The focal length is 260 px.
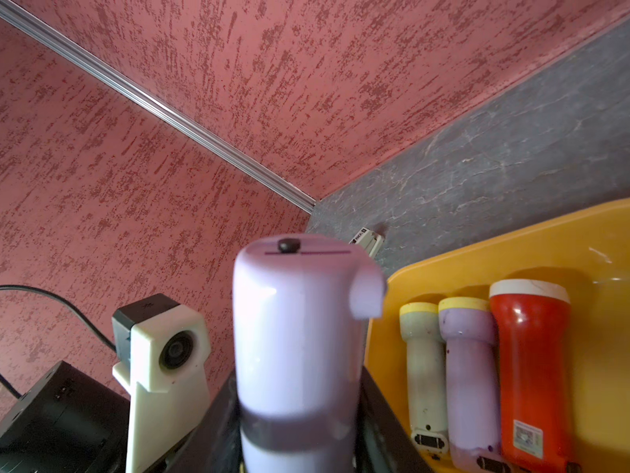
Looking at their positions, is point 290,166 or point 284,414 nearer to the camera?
point 284,414

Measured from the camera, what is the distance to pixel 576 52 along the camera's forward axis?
0.323 meters

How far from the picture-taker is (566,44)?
338mm

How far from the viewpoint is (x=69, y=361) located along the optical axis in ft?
1.773

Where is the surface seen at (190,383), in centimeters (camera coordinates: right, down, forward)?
(-7.6, 8.3, 15.7)

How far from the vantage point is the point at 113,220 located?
2.031ft

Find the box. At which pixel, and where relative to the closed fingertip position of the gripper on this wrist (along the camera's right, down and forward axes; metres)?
(494, 241), offset (0.150, -0.045, 0.130)

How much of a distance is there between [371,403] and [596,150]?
0.321 metres

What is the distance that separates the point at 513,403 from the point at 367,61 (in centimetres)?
44.5

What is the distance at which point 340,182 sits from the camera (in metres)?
0.754

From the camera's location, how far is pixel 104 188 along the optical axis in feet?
2.031

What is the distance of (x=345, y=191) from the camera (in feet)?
2.263

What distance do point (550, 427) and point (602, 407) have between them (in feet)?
0.123

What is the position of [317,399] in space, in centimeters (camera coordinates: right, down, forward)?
(0.0, 3.7, 6.6)

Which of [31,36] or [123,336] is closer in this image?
[123,336]

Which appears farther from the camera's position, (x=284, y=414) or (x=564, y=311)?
(x=564, y=311)

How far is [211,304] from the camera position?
2.321 ft

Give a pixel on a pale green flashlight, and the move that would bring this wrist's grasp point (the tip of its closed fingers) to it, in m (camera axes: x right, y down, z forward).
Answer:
(424, 369), offset (0.107, 0.065, 0.161)

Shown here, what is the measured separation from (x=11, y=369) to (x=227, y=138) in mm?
680
